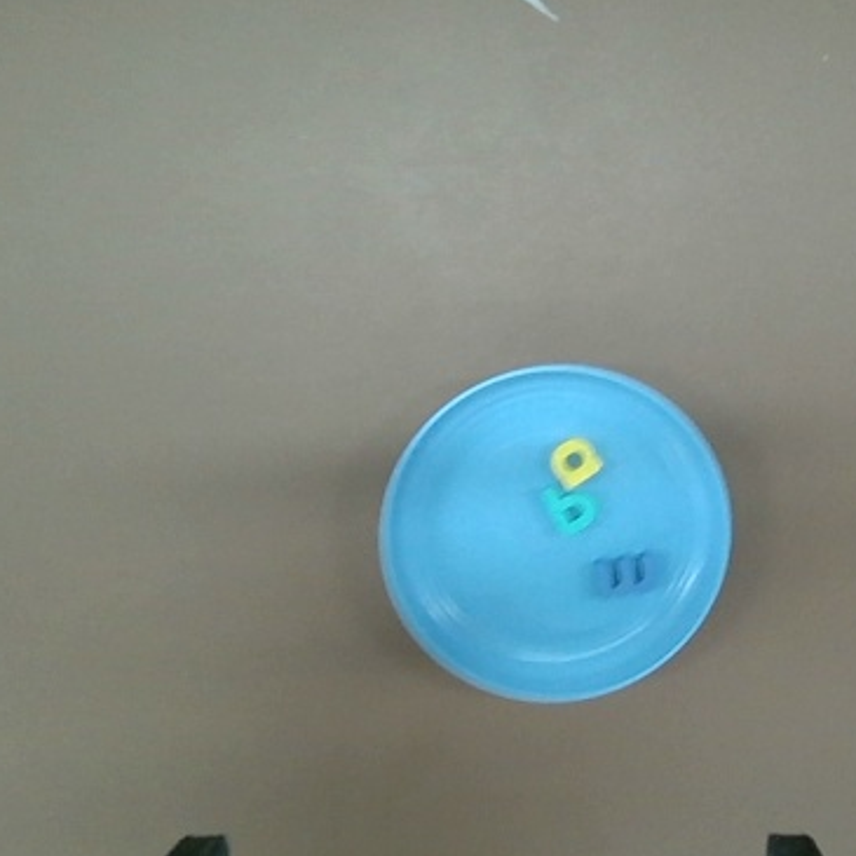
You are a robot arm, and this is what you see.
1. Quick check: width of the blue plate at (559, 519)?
Somewhere near 19.8 cm.
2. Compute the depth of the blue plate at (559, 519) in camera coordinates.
I'd estimate 52.4 cm.
